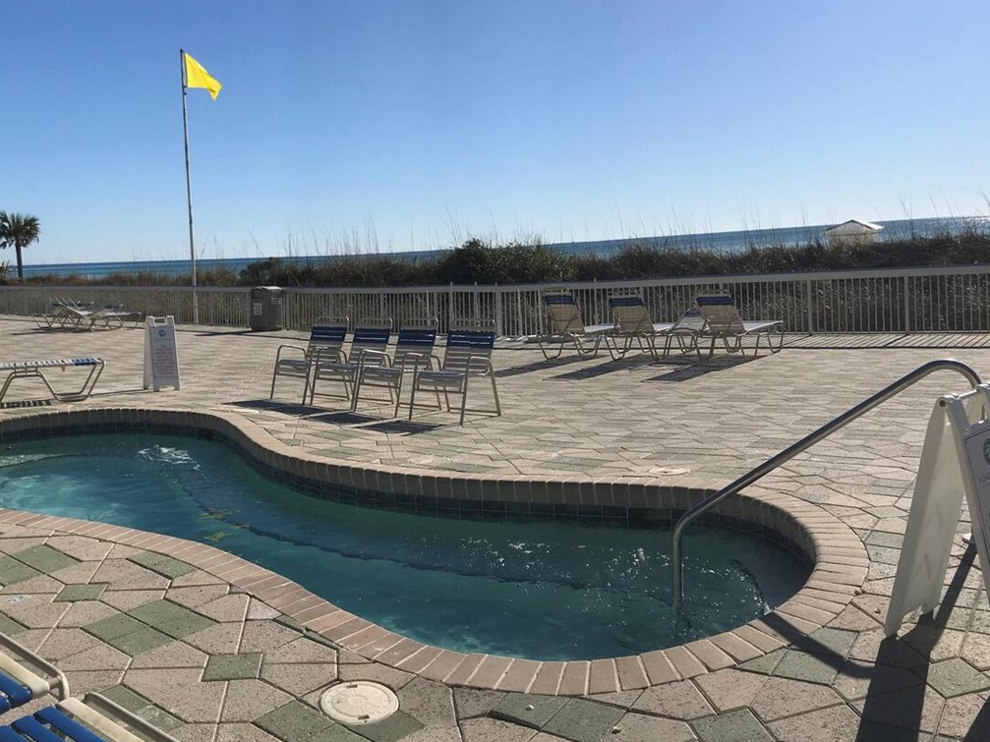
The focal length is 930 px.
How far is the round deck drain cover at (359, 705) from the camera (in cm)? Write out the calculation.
Edge pixels: (318, 702), (399, 702)
Real size ≈ 25.6 cm
Apparent size = 399 - 318 = 81 px
Depth = focal length * real size / apparent size = 930 * 25.6 / 81 = 293.9 cm
